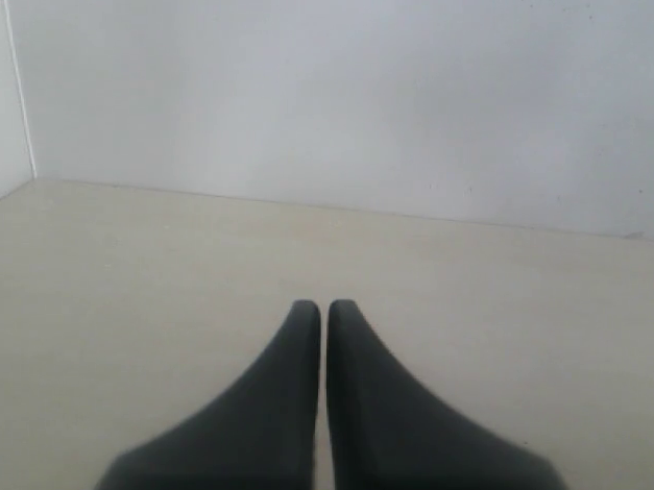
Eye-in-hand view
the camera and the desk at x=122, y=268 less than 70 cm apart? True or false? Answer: True
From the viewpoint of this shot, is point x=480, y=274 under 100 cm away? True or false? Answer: True
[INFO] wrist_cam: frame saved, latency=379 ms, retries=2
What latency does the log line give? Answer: 379 ms
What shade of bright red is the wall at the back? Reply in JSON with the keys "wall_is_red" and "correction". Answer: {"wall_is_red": false, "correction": "The wall at the back is not red; it is a whitish grey."}
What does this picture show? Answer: Two dark gripper fingers point out over an empty, pale beige surface with a whitish wall behind it.
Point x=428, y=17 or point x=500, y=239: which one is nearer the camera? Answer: That's point x=428, y=17.
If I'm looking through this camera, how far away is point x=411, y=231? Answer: Close to 66.6 cm.
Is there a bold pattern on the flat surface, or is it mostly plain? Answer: It is mostly plain, with only a few faint marks.
